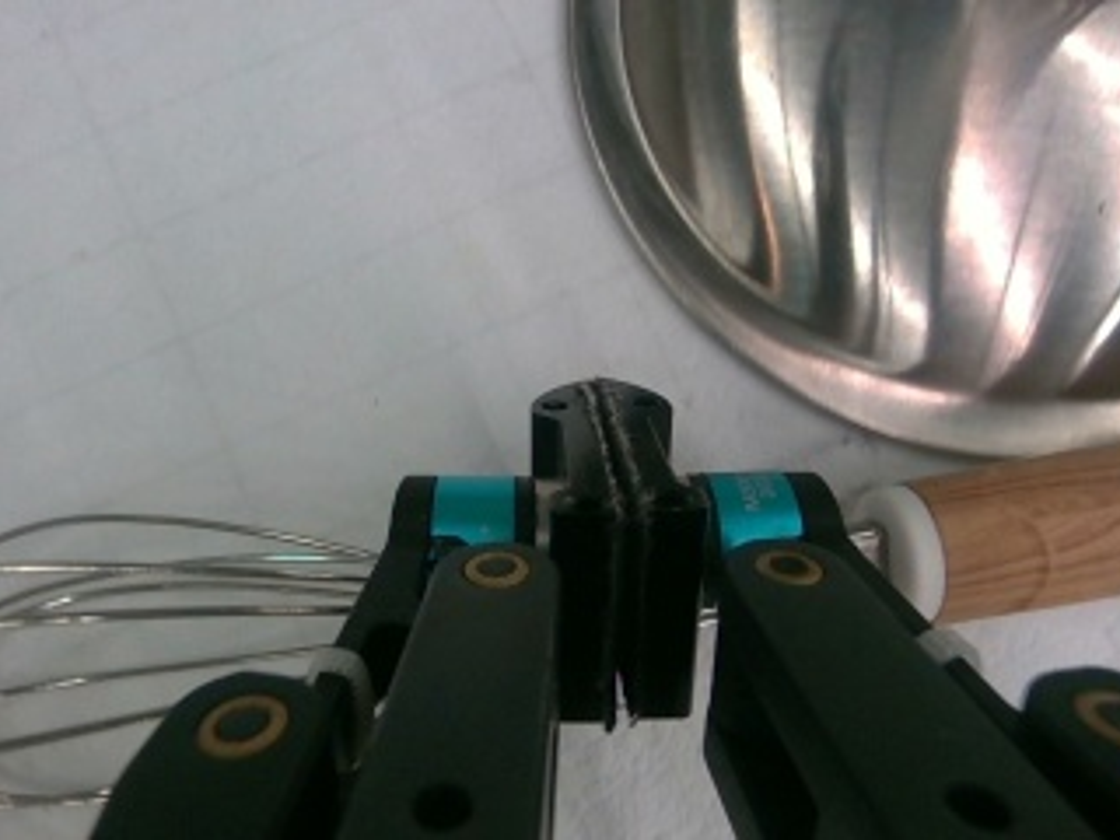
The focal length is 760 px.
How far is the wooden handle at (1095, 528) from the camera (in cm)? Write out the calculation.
Actual span ≈ 2.0 cm
Edges: (1082, 452), (1107, 594)
Span in pixels = √((1107 − 1082)² + (594 − 452)²) = 144 px
Depth = focal length × actual span / span in pixels = 760 × 2.0 / 144 = 10.6 cm
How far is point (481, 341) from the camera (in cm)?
12.5
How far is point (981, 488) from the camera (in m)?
0.106
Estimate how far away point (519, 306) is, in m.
0.126
